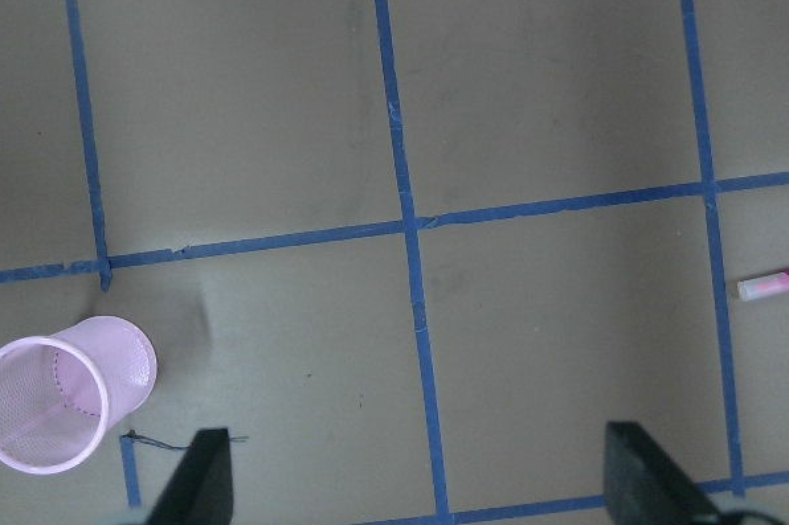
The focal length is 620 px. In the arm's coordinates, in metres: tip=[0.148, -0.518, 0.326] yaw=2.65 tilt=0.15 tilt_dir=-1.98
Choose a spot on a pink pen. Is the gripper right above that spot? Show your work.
Pink pen: pixel (760, 290)
Spot straight below the gripper: (390, 304)
Gap right in the picture ~ 0.292 m
Gap up in the picture ~ 0.006 m
Picture right, in the arm's axes = (cos(yaw), sin(yaw)) = (cos(2.65), sin(2.65)) = (-0.882, 0.472)
Picture up, in the arm's axes = (-sin(yaw), cos(yaw)) = (-0.472, -0.882)
Move = gap right * picture right + gap up * picture up = 0.292 * (-0.882, 0.472) + 0.006 * (-0.472, -0.882) = (-0.260, 0.133) m
Target = tip + move = (0.148, -0.518) + (-0.260, 0.133) = (-0.112, -0.385) m
Length of the move = sqrt((-0.260)**2 + 0.133**2) = 0.292 m
Lined up (within 0.02 m)? 0.292 >= 0.02, so no
